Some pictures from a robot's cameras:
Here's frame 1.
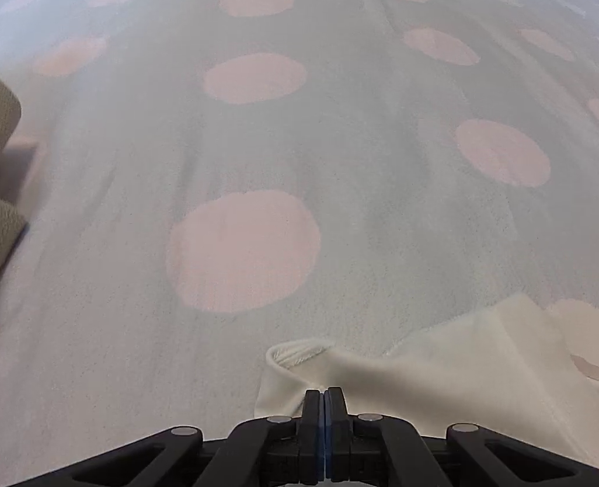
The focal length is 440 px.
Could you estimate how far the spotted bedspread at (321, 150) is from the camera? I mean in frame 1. around 245 mm
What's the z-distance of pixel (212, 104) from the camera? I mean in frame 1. around 268 mm
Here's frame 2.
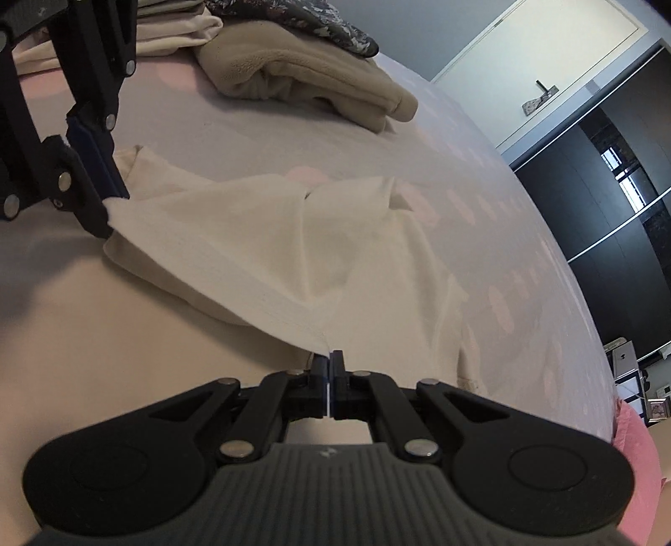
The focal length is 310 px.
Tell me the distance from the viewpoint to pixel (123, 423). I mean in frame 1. around 148 mm
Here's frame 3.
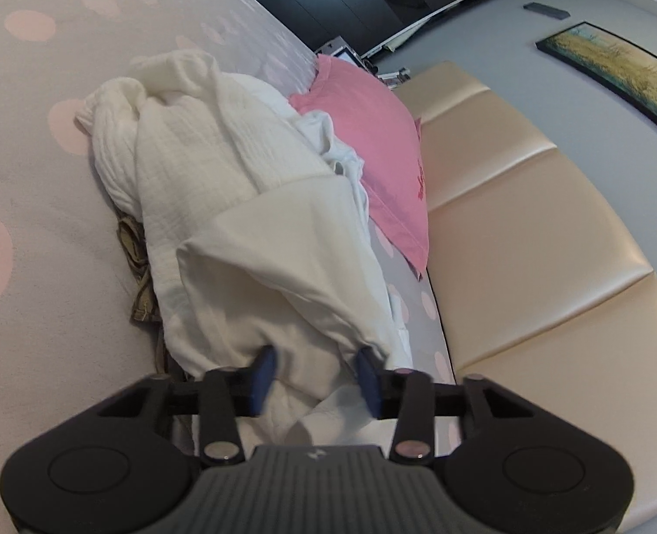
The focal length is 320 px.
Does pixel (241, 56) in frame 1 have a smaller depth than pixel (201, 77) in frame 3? no
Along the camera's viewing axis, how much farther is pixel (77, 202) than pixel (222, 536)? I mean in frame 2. around 74 mm
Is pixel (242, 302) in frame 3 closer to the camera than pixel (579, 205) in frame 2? yes
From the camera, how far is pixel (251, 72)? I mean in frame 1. around 294 mm
